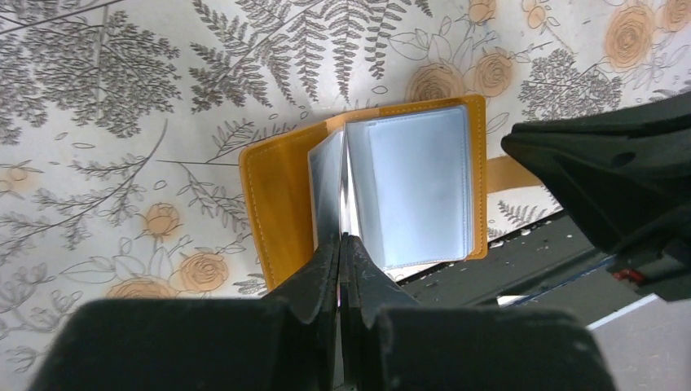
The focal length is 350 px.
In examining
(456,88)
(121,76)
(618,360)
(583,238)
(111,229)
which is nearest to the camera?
(121,76)

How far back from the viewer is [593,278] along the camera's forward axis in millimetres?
294

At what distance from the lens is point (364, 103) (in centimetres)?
20.2

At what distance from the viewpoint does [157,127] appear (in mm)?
179

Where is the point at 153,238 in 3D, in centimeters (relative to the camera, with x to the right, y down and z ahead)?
(-10.9, 2.2, 19.5)

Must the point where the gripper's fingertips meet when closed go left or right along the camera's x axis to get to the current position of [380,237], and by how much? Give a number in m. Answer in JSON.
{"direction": "right", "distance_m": 0.022}

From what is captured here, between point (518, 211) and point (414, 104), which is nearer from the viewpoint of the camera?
point (414, 104)

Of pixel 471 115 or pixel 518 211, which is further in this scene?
pixel 518 211

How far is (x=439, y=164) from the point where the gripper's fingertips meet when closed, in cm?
8.3

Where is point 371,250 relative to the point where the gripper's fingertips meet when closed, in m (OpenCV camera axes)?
(0.017, 0.013, 0.065)

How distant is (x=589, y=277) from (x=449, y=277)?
0.440ft

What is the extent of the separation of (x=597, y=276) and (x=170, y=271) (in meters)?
0.33

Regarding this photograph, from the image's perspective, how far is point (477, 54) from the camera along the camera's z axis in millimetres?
211

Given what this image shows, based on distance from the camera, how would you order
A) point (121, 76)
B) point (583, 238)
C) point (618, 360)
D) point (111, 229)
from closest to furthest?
point (121, 76) → point (111, 229) → point (583, 238) → point (618, 360)

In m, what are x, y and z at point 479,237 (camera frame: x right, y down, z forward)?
(0.081, 0.023, 0.214)

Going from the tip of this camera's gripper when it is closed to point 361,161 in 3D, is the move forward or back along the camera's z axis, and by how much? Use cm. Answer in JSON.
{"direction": "forward", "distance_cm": 4.8}

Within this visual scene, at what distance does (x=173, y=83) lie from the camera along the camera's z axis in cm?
17.5

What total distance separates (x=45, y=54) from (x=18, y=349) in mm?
162

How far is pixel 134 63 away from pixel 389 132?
132mm

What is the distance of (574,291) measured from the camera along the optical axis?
0.960ft

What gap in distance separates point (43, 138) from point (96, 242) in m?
0.06

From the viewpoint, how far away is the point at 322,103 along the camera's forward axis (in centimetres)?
19.7

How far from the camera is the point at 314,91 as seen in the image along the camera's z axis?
0.19 m

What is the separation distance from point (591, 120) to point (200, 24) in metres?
0.19

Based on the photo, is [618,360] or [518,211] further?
[618,360]

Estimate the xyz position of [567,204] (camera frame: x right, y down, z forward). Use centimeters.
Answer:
(11.6, 0.3, 18.3)

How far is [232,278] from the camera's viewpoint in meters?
0.21
